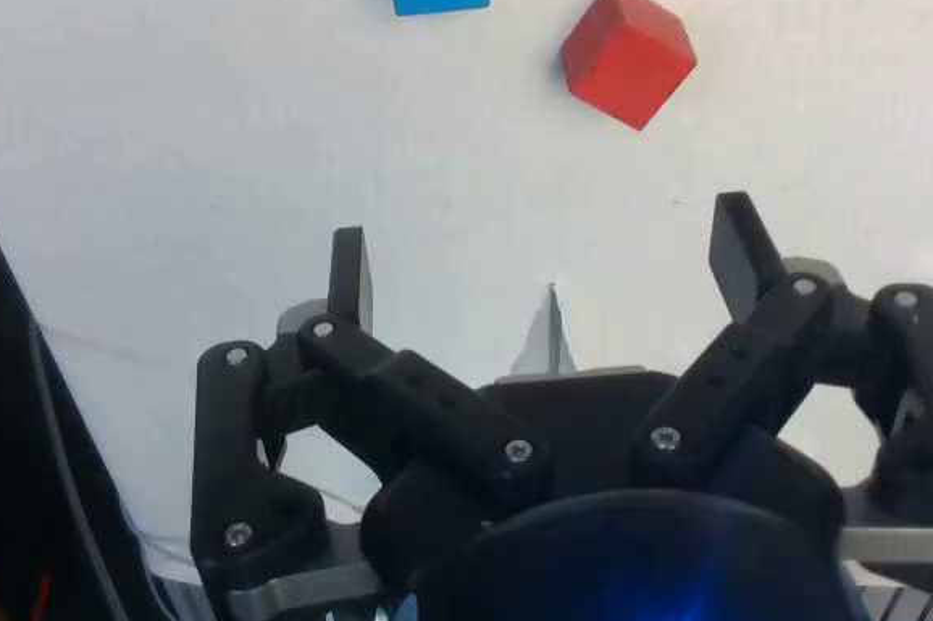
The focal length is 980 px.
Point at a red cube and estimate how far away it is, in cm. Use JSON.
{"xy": [630, 55], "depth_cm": 51.8}
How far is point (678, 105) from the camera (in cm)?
59.7
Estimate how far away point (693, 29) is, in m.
0.562
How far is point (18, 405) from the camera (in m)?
1.494
